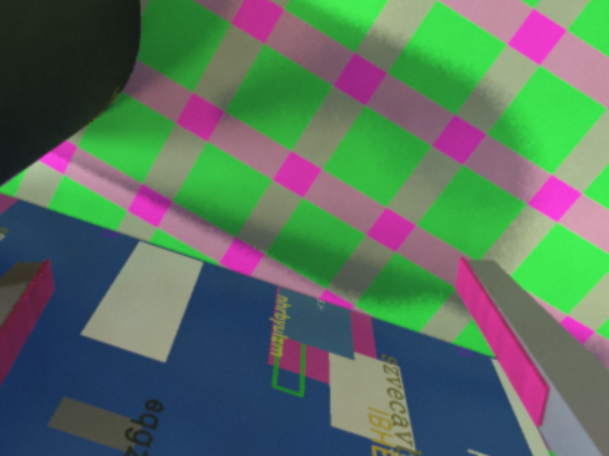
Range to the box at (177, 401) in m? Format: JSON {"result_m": 0.140}
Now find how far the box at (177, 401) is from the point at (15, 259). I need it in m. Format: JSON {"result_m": 0.064}
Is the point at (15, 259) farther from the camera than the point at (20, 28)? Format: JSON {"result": true}
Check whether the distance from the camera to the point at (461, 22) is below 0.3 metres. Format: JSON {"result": true}
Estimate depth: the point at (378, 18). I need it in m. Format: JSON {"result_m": 0.167}
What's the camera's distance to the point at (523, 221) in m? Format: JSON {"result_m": 0.192}
